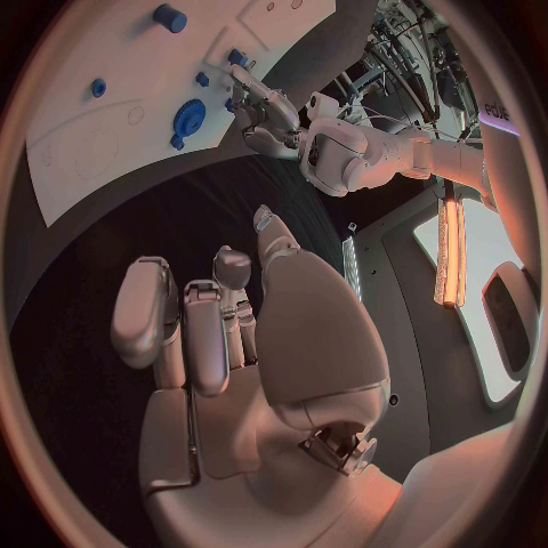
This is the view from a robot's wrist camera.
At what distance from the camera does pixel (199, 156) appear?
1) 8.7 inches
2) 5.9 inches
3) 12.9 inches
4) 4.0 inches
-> 3) 12.9 inches
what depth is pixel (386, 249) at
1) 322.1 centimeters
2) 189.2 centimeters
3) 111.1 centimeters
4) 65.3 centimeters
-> 2) 189.2 centimeters
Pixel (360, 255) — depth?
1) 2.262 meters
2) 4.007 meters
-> 1) 2.262 meters
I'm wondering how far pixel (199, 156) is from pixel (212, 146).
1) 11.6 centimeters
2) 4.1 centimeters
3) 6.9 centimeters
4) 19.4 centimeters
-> 2) 4.1 centimeters
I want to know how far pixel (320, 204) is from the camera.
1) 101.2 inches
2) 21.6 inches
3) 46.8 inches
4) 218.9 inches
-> 1) 101.2 inches
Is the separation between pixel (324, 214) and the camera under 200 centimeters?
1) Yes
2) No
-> 2) No
